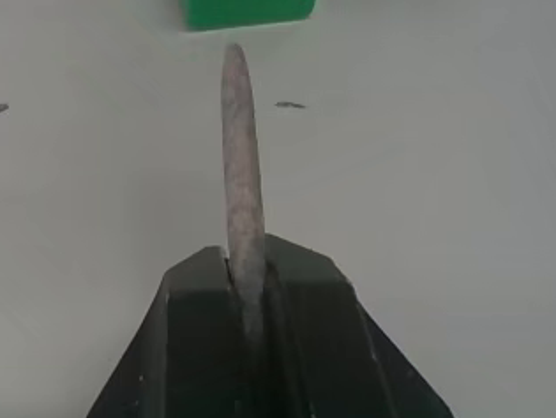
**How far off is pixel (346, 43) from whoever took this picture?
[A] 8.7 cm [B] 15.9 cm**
B

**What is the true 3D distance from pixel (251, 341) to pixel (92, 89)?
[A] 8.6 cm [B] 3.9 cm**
A

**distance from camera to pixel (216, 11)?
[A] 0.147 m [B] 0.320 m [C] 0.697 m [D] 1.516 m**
A

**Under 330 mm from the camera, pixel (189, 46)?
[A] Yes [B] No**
A

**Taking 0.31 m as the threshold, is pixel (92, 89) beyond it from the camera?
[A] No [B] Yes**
A

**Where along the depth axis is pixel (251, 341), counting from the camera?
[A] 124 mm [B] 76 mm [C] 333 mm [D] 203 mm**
B

